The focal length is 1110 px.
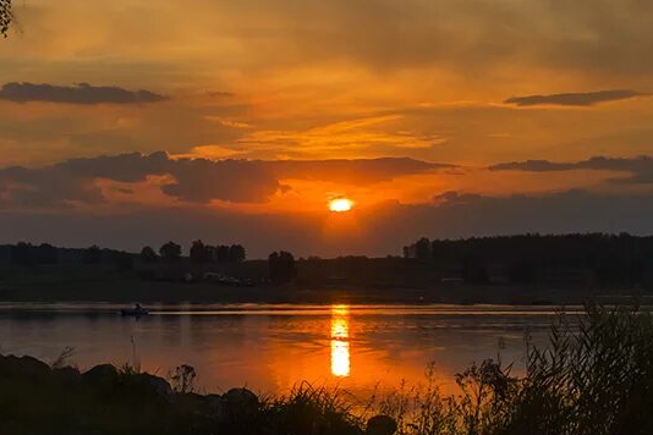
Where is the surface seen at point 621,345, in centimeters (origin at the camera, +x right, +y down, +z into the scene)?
(401, 173, 1535)

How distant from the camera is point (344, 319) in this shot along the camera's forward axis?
3111 inches

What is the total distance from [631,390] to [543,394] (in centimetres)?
127

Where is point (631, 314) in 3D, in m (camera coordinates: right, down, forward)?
(4.29, 1.36, 15.85)

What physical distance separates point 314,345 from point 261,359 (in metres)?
8.15

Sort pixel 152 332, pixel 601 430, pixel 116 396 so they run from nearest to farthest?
pixel 601 430 → pixel 116 396 → pixel 152 332

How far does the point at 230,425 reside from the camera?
13.7 meters

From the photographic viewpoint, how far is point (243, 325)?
66.9 meters

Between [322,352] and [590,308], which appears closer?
[590,308]

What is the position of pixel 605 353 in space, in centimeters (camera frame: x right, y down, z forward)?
(378, 184, 1528)

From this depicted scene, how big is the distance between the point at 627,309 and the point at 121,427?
7.24 meters

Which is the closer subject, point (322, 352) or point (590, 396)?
point (590, 396)

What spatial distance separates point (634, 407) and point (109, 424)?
22.6 ft

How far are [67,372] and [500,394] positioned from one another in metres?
9.36

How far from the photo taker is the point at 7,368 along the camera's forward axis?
20245 millimetres

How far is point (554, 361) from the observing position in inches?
592

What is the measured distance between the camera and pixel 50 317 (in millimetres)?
74064

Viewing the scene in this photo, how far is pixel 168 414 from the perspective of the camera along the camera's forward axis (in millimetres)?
16069

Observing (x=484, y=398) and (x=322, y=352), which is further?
(x=322, y=352)

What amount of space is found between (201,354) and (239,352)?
1.93m

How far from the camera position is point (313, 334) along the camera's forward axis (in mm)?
58804

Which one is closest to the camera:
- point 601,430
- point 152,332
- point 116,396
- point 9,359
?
point 601,430

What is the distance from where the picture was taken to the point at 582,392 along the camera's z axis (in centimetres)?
1504
